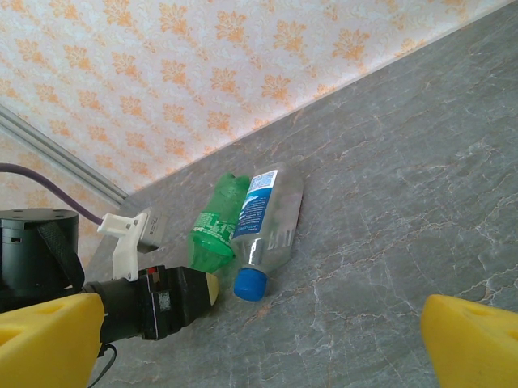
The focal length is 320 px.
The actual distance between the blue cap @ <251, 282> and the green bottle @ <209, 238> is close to 3.3 in.
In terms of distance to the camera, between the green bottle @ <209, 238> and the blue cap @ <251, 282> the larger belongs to the green bottle.
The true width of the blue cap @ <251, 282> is 1.1 in.
